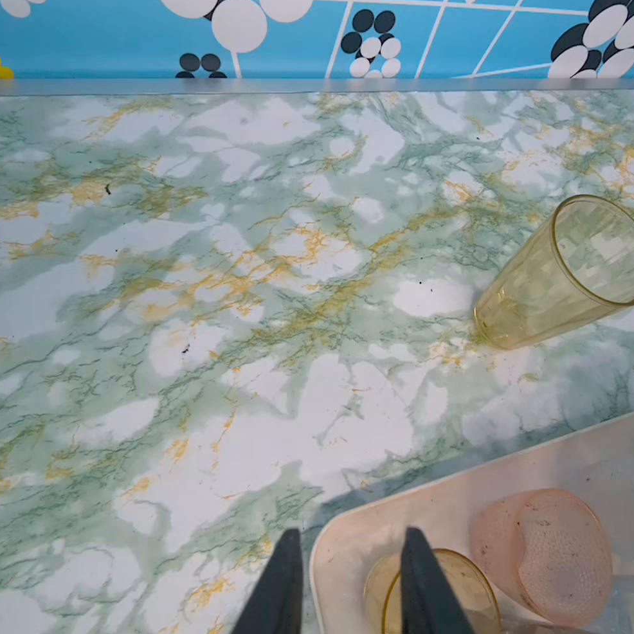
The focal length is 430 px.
Suppose a robot must pull the tall amber tumbler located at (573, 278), not push it, so it lines up with the image centre. Which side of the tall amber tumbler should the gripper hold, left or right?

left

Which side should I shove the tall amber tumbler from, left or right, so it slides out of the frame across the closer side edge?

left

